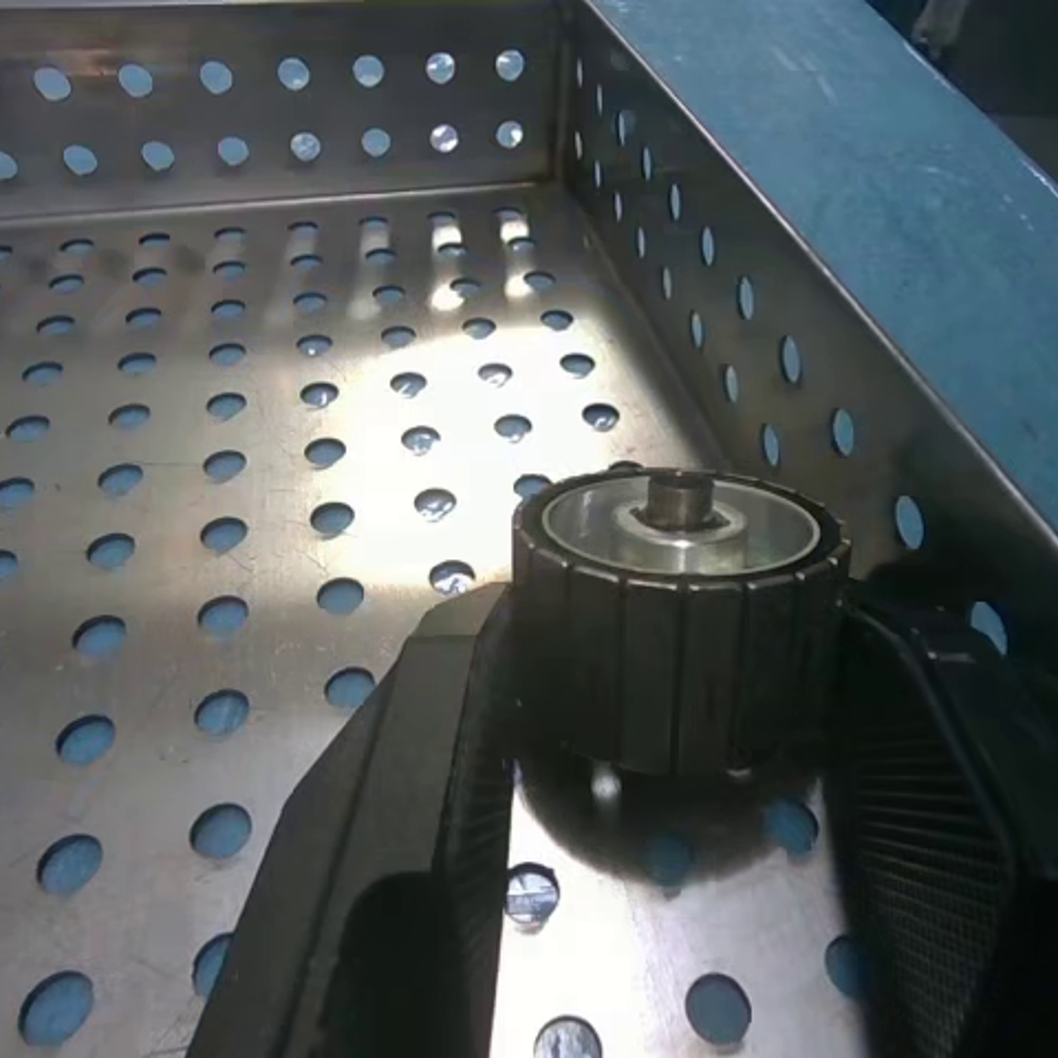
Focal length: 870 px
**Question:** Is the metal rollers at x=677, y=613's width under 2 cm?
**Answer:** No

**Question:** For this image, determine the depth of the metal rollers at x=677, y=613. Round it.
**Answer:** 9 cm

